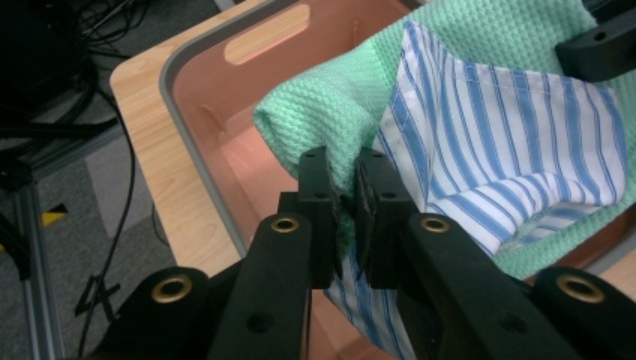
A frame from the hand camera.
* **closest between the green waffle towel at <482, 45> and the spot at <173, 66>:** The green waffle towel at <482, 45>.
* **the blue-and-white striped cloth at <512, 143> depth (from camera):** 119 millimetres.
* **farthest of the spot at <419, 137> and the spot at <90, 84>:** The spot at <90, 84>.
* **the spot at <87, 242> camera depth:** 983 millimetres.
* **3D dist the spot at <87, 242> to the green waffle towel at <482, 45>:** 1178 millimetres.
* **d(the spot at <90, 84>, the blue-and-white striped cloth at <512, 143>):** 1590 millimetres.
